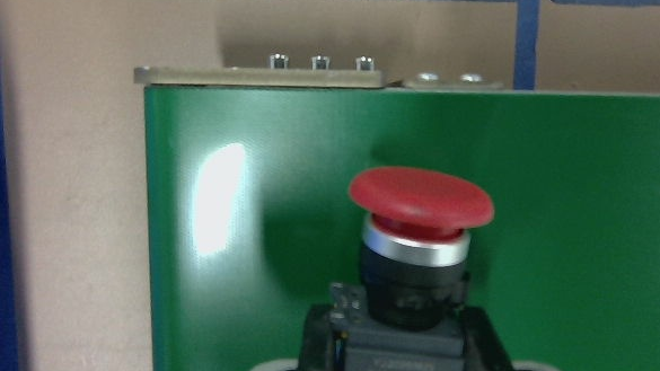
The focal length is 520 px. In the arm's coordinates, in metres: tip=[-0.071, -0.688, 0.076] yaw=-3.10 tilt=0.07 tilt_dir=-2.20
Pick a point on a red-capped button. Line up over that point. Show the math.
Red-capped button: pixel (402, 196)
Where the gripper would land: (404, 336)
Gap right in the picture ≈ -0.002 m
Gap up in the picture ≈ 0.046 m
Picture right, in the arm's axes = (cos(yaw), sin(yaw)) = (cos(-3.10), sin(-3.10)) = (-0.999, -0.042)
Picture up, in the arm's axes = (-sin(yaw), cos(yaw)) = (0.042, -0.999)
Move = gap right × picture right + gap up × picture up = -0.002 × (-0.999, -0.042) + 0.046 × (0.042, -0.999) = (0.004, -0.046) m
New position = tip + move = (-0.071, -0.688) + (0.004, -0.046) = (-0.067, -0.734) m
Length of the move = √(0.004² + (-0.046)²) = 0.046 m
Lined up before the move (within 0.02 m)? 0.046 ≥ 0.02, so no
